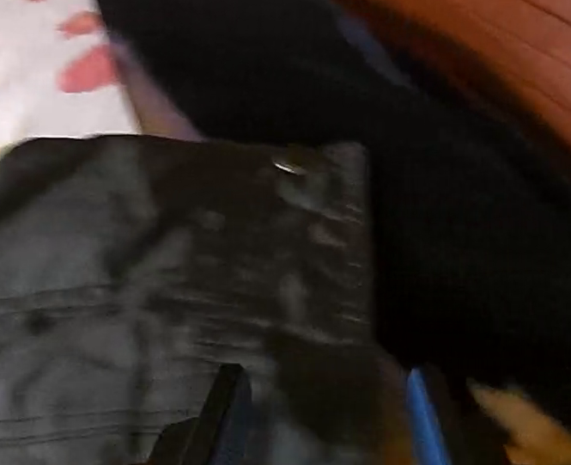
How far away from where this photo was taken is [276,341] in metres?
0.149

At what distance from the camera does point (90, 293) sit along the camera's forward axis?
0.162 m

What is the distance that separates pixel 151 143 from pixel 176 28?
0.104 meters

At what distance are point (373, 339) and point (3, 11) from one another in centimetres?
34.7

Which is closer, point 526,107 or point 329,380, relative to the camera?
point 329,380

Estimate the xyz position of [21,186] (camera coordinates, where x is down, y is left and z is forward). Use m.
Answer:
(-0.018, 0.101, 0.184)

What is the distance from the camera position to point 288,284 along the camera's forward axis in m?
0.160

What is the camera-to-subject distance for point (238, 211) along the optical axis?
17.8 cm

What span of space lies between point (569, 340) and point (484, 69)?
0.194 m

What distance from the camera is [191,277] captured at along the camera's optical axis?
0.163m

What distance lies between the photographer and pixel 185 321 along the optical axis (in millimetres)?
154

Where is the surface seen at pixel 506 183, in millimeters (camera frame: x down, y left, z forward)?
(-19, -82, 186)

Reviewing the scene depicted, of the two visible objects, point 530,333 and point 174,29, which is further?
point 174,29

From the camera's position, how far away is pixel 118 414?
141mm

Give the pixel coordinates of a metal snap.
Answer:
[289, 167]

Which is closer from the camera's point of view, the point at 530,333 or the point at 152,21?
the point at 530,333

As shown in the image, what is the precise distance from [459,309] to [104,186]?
129mm

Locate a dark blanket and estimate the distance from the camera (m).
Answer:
(429, 156), 0.195 m

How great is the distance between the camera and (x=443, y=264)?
0.170 meters
